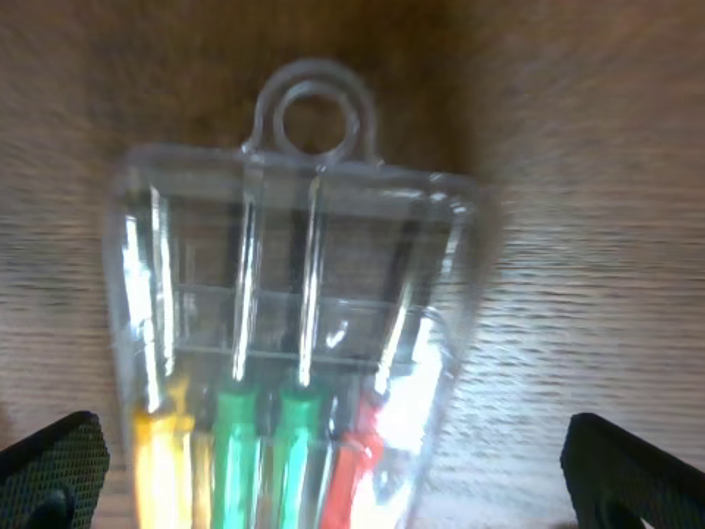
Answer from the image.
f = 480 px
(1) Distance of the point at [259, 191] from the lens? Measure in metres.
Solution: 0.099 m
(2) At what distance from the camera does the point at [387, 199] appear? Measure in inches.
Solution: 4.0 in
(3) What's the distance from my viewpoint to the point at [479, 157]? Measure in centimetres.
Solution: 9.9 cm
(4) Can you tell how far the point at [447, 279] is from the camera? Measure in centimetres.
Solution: 11.2 cm
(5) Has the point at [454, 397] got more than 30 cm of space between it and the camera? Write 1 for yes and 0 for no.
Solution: 0
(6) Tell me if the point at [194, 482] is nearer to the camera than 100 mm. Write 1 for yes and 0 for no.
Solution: 0
